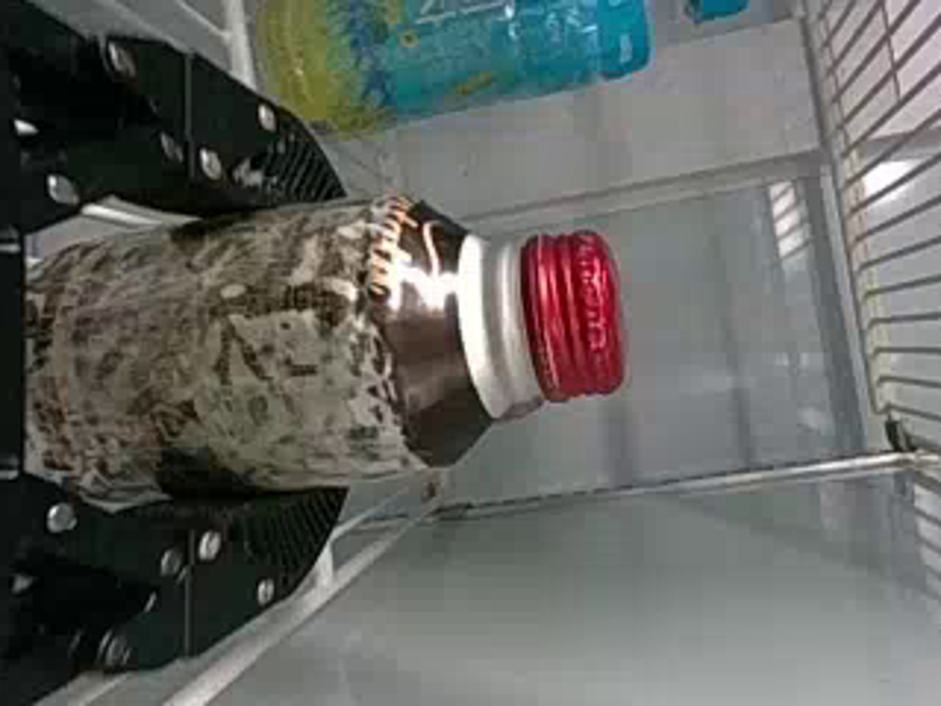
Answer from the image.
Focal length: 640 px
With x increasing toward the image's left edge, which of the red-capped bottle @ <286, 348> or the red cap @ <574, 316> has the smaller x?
the red cap

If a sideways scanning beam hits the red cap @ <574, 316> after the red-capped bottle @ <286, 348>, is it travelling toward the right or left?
right

